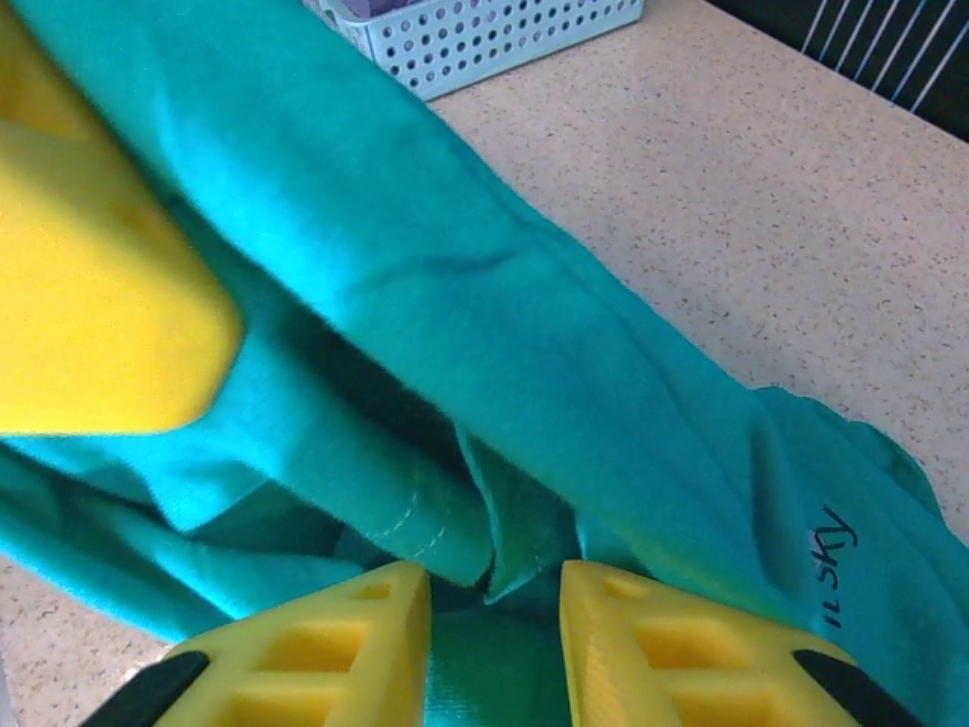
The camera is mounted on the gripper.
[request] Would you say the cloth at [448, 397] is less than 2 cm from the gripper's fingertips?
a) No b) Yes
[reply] a
